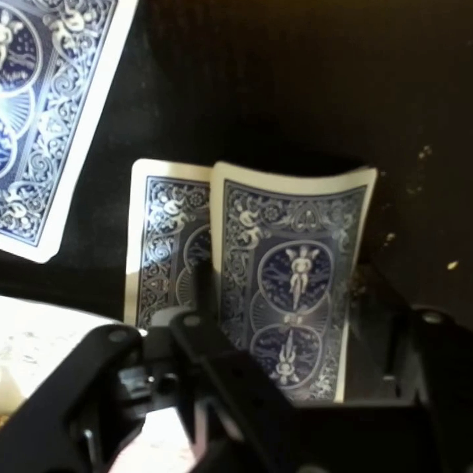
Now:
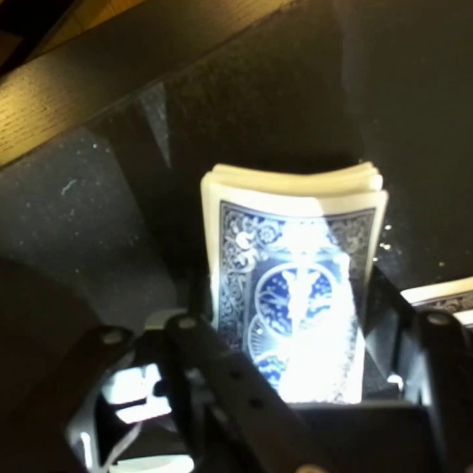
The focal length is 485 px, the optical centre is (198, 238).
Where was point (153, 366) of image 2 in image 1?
moved
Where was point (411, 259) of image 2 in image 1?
[166, 127]
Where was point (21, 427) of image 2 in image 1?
on the gripper
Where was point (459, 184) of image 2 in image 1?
[234, 55]
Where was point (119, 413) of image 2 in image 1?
moved
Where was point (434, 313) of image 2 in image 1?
on the gripper
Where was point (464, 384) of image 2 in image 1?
on the gripper
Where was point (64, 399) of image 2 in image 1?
on the gripper
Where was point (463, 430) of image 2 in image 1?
on the gripper
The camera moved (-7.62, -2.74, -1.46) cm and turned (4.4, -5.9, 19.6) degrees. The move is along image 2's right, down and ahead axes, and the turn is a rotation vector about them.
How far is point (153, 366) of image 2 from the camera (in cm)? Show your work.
Same point in image 1: it moved, so can't triangulate
Estimated depth ~ 11.5 cm
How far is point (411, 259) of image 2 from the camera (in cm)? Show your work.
Same point in image 1: (166, 127)
Lens distortion: small
With the camera's turn undone = (166, 127) rotated by (-4.4, 5.9, -19.6) degrees = (187, 174)
Parallax in x = 187 - 411 = -224 px
Pixels from centre = 187 - 198 = -11 px
Depth = (focal length * move right - pixels from centre * move ahead) / parallax = (485 * (-7.62) - (-11) * (-1.46)) / (-224) = (-3695.7 - 16.06) / (-224) = -3711.76 / (-224) = 16.6 cm
